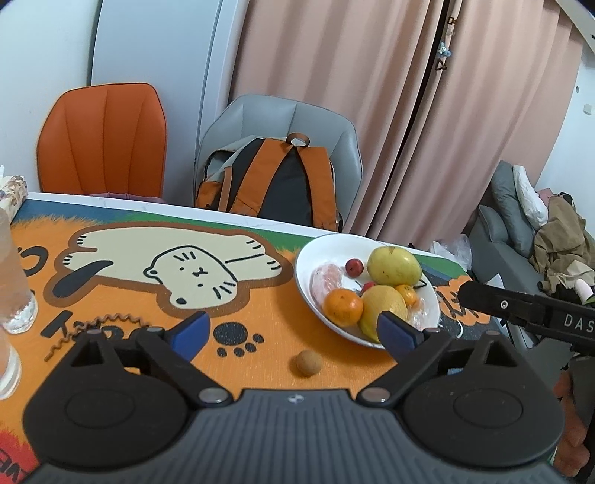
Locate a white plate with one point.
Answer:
[305, 283]

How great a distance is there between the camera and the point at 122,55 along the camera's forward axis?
2.141ft

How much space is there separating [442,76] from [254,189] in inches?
51.27

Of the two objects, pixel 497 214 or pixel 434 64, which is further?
pixel 497 214

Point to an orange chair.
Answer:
(104, 142)

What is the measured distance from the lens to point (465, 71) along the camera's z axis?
3.608ft

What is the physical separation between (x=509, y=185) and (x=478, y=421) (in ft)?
7.36

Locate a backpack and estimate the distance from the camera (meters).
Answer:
(275, 179), 0.665 meters

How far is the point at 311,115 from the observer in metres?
0.76

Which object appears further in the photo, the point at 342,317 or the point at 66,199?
the point at 66,199

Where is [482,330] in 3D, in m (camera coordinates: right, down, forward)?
(0.312, 0.137, 0.367)

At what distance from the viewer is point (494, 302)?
0.14 metres

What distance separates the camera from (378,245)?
1.373 ft

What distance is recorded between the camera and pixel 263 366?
10.12 inches

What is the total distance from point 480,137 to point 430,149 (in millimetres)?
418

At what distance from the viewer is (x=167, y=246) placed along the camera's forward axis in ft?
1.18

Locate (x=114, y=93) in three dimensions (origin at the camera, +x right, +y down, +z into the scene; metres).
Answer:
(-0.608, -0.523, 0.680)

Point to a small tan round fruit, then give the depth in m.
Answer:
(309, 363), 0.252 m

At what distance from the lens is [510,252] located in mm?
1469

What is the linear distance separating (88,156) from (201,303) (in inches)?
31.54

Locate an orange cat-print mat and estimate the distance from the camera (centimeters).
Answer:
(231, 320), 29.2 centimeters

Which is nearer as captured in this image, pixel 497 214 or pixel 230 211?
pixel 230 211
